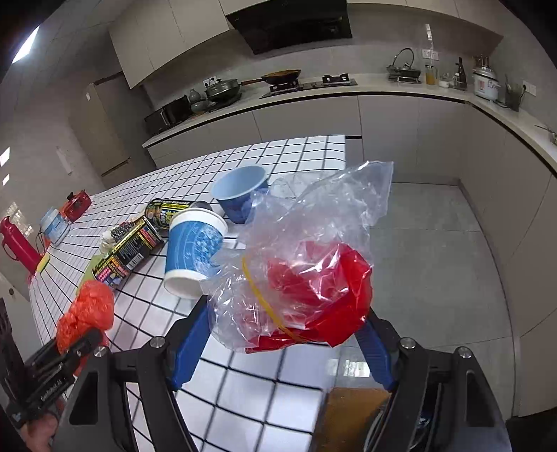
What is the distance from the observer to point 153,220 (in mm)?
311

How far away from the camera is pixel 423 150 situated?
1.302 m

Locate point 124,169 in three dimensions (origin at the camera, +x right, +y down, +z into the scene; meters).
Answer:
(-1.724, -0.665, 1.943)

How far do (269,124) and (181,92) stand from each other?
1329 mm

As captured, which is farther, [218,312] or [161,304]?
[161,304]

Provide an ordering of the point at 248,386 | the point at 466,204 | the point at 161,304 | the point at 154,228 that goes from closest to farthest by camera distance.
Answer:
1. the point at 248,386
2. the point at 161,304
3. the point at 154,228
4. the point at 466,204

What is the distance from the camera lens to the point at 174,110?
178.0cm

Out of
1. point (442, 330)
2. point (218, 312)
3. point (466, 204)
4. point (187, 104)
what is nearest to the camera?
point (218, 312)

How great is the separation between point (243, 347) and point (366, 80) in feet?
6.010

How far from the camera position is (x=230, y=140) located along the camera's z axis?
1.694 meters

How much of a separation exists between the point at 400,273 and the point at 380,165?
116.4 centimetres

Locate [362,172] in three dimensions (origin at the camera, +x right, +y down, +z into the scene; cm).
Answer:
(4.3, -2.8, 10.4)

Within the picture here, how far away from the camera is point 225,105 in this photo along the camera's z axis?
1664 millimetres

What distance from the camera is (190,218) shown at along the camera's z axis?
22.4cm

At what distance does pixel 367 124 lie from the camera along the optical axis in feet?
4.345

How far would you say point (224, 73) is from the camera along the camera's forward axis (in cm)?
172.1

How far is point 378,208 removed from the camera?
4.00 inches

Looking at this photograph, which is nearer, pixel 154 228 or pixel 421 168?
pixel 154 228

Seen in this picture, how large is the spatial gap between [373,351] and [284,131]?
1.652 m

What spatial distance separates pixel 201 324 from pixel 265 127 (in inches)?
65.49

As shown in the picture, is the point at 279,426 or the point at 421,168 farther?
the point at 421,168

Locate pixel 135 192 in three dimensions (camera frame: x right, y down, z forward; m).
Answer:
(-0.448, -0.115, 0.572)

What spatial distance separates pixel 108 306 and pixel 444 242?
152.5cm
